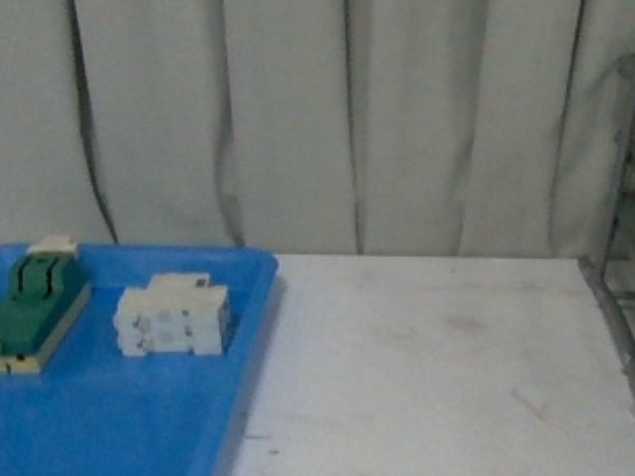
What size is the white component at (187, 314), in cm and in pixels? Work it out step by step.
Real size: about 8.1 cm
Endpoints: (116, 314), (228, 314)
Size in the image = 228 - 116 = 112 px
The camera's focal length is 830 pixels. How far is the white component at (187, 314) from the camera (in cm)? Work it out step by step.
Depth = focal length * real size / size in the image = 830 * 8.1 / 112 = 60.0 cm
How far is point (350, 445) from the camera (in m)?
0.530
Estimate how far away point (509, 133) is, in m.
0.680
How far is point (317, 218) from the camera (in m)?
0.726
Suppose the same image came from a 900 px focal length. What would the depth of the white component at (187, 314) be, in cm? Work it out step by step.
Depth = focal length * real size / size in the image = 900 * 8.1 / 112 = 65.1 cm
